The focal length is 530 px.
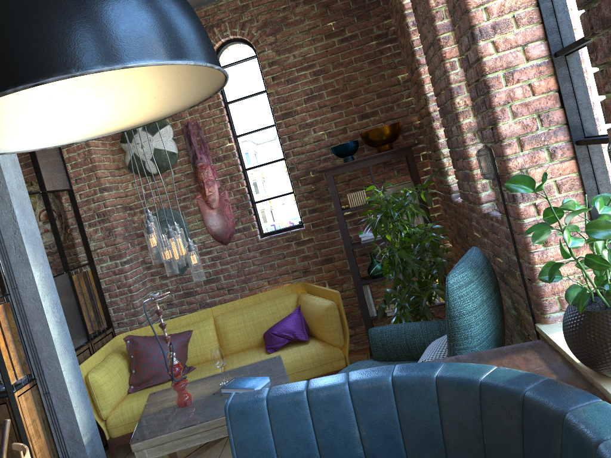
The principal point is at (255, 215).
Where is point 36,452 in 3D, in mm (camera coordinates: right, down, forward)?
(-1408, 1525, 3383)

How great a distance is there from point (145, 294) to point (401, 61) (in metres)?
2.99

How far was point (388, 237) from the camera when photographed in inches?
136

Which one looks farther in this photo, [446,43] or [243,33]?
[243,33]

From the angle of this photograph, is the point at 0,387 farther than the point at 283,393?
Yes

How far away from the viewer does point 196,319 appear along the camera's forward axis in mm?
4585

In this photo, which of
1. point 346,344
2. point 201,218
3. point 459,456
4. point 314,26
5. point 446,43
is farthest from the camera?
point 201,218

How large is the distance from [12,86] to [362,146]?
3.95 m

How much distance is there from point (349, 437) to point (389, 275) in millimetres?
1628

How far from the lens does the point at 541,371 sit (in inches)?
71.0

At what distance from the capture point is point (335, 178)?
14.8ft

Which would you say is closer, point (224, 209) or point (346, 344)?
point (346, 344)

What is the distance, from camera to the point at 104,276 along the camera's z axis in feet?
15.1

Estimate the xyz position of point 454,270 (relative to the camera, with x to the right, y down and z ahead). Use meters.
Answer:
(0.86, 0.24, 2.25)

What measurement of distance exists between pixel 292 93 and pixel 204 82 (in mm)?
3522

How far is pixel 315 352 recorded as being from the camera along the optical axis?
393 centimetres

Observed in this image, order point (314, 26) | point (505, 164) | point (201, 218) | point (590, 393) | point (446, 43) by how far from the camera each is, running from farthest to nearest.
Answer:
point (201, 218) → point (314, 26) → point (446, 43) → point (505, 164) → point (590, 393)

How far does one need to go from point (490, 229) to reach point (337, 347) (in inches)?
65.8

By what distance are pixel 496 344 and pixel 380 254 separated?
102 centimetres

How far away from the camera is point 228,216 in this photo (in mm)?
4670

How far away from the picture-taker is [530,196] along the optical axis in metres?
2.06

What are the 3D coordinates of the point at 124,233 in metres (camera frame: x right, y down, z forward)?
(-1.17, 0.16, 4.67)

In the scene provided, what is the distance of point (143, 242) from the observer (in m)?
4.90
